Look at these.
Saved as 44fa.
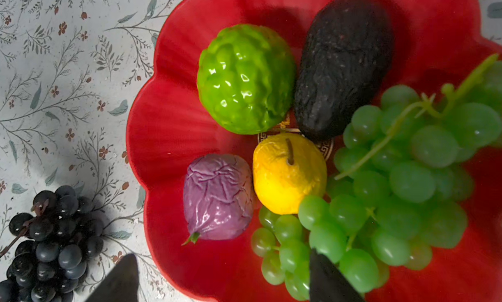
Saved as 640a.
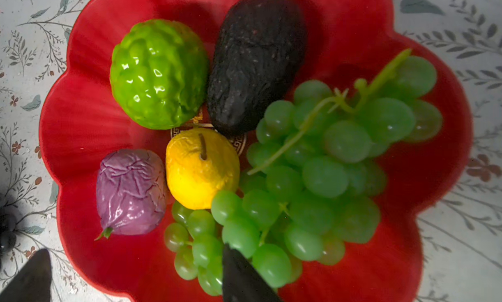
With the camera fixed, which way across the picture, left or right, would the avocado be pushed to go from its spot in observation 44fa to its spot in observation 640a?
Left
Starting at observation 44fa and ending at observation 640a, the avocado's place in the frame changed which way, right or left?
Left
